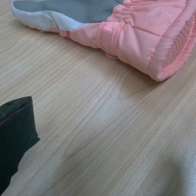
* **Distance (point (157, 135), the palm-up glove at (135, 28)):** 81 mm
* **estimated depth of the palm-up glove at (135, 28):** 134 mm
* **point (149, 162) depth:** 110 mm
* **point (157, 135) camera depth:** 120 mm
